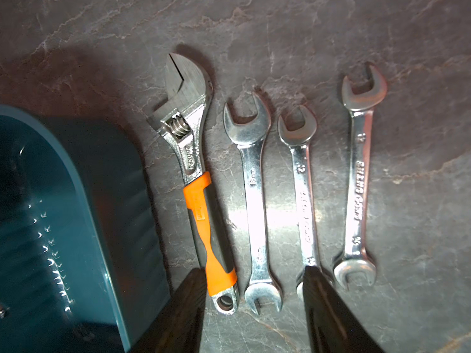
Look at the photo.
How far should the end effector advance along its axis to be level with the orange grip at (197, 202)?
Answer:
~72 millimeters
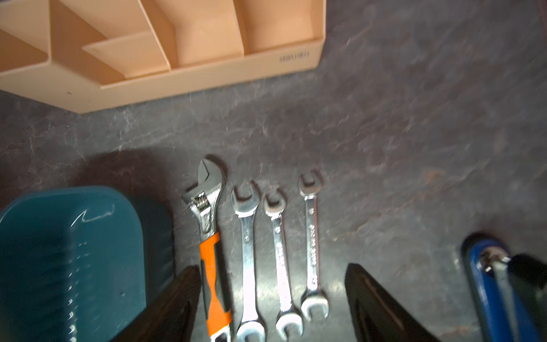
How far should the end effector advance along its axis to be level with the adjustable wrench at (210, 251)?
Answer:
~93 millimeters
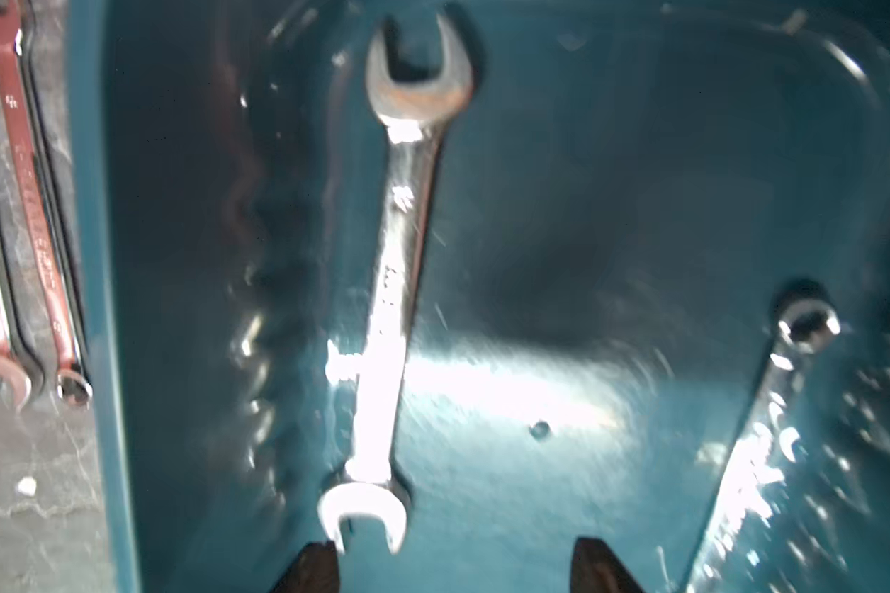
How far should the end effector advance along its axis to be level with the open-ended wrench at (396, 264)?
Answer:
~61 millimeters
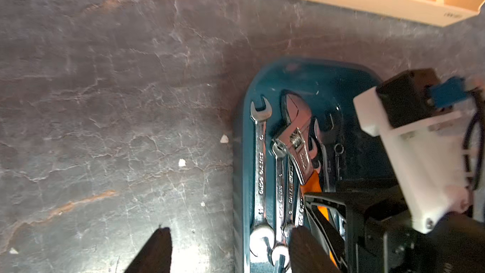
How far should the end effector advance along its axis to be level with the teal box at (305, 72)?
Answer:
~164 millimeters
